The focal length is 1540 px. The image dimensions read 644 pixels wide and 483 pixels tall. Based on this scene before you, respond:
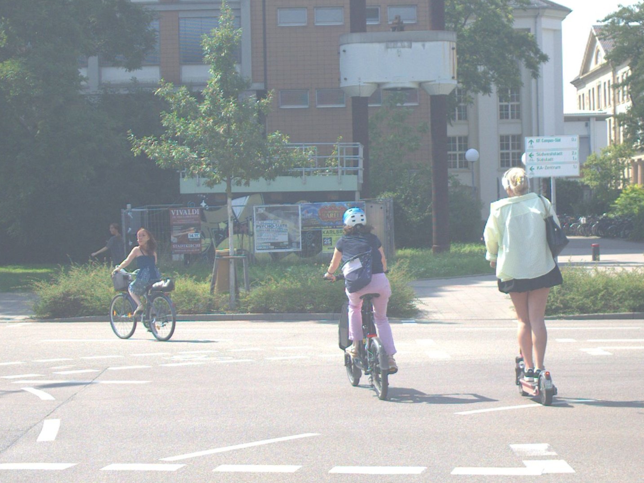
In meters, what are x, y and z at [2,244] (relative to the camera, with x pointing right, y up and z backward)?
(-10.99, -0.08, -52.88)

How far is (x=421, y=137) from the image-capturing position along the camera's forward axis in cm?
5540

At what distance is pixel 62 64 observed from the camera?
4164cm

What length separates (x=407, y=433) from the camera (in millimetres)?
10648

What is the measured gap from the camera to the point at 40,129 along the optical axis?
50.3 meters

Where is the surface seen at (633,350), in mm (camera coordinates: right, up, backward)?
(3836, -1332, -18931)

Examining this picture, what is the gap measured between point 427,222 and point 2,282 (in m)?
16.1

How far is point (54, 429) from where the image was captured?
11347mm

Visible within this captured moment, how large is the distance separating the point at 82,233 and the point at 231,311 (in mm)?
20975

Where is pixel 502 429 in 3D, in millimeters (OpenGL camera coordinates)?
(1262, -1310, -10779)

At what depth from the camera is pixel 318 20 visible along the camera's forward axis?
224 ft

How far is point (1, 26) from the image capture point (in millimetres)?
52814

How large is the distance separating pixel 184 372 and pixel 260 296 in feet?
45.3

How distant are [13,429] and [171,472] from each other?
2940 millimetres

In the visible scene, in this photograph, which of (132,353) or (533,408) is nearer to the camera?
(533,408)

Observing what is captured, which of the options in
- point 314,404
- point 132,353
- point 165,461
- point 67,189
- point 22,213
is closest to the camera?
point 165,461

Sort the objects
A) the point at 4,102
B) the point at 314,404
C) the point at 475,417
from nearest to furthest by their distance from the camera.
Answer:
the point at 475,417
the point at 314,404
the point at 4,102

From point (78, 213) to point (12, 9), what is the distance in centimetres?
746

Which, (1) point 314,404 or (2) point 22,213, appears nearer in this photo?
(1) point 314,404

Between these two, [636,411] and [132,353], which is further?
[132,353]

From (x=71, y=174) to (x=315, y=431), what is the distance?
124 ft

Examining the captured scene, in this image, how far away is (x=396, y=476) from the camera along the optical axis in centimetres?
877

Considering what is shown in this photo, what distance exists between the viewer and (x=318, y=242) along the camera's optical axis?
4073cm
